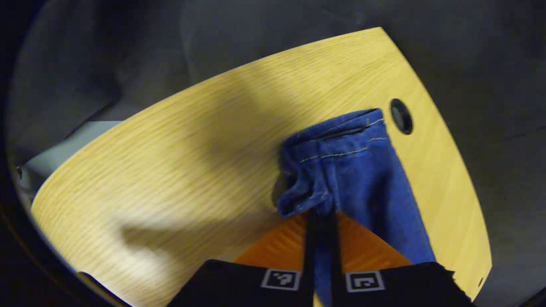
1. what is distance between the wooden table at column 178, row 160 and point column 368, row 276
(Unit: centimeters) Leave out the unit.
12.5
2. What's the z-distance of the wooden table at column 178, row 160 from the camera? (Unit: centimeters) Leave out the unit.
13.0
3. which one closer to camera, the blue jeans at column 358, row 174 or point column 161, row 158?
point column 161, row 158
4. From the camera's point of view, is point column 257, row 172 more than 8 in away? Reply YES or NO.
NO
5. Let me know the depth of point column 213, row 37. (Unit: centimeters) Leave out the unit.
42.2
